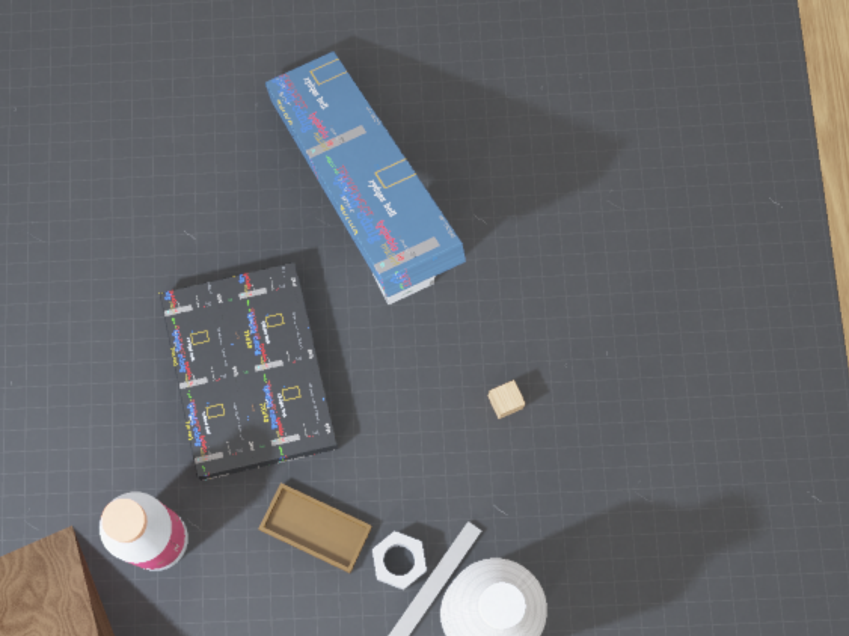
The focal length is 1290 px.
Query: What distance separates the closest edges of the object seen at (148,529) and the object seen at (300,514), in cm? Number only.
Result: 5.8
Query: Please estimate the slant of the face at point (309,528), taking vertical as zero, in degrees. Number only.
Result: 90
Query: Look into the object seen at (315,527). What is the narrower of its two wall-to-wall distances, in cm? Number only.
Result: 3.5
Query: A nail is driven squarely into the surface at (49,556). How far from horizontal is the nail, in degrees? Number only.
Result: 57
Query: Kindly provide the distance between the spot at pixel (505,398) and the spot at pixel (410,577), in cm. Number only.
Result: 16.0
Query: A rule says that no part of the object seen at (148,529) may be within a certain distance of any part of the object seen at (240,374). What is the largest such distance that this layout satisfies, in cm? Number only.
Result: 3.3
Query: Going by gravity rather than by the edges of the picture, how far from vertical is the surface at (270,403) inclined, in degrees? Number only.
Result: 90
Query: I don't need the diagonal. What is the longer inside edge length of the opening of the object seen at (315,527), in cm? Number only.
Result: 7.4
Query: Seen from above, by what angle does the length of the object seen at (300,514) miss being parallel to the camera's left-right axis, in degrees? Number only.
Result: 24
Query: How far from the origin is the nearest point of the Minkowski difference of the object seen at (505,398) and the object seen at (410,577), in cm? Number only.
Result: 11.9
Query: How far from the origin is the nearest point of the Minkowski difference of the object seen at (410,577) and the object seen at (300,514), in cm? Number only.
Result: 0.9
